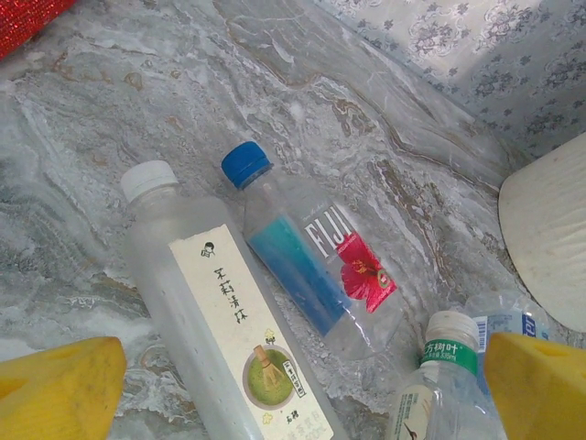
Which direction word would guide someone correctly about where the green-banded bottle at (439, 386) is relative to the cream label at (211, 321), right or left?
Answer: right
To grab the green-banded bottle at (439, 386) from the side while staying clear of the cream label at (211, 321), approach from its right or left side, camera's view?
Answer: right
